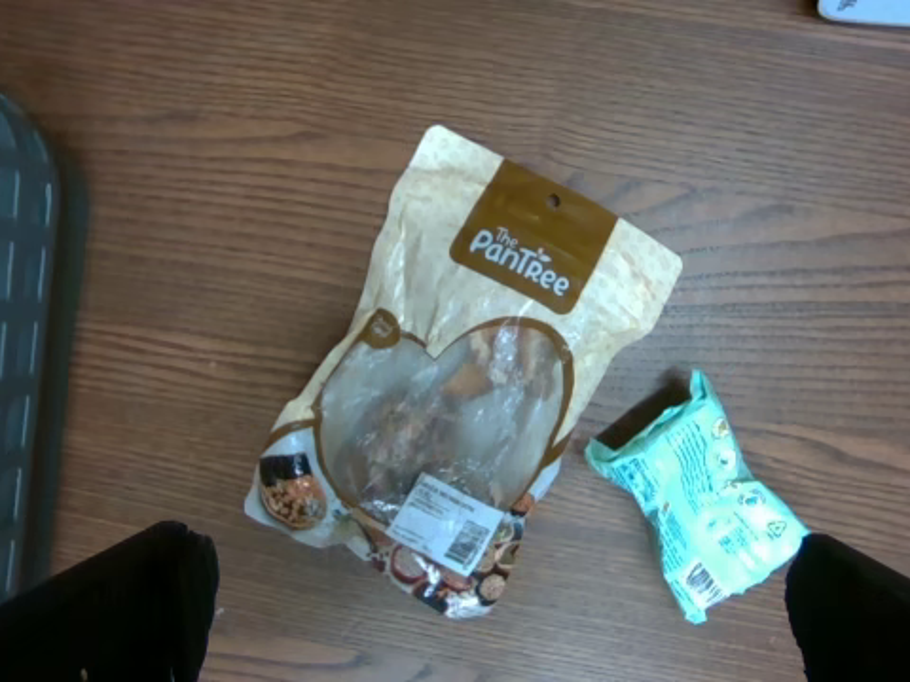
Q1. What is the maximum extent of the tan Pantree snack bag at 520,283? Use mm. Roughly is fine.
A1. about 216 mm

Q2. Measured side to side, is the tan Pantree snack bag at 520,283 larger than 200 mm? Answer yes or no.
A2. no

